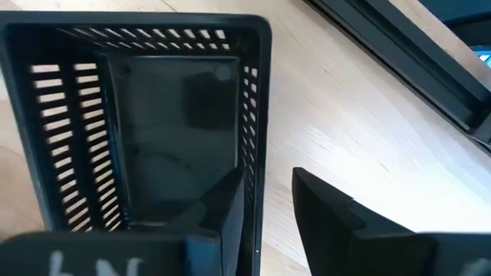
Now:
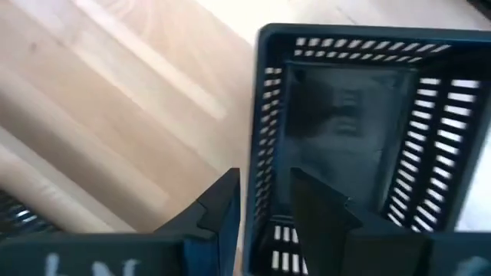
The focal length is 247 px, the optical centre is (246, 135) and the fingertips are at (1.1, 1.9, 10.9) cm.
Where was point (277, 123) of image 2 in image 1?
[105, 124]
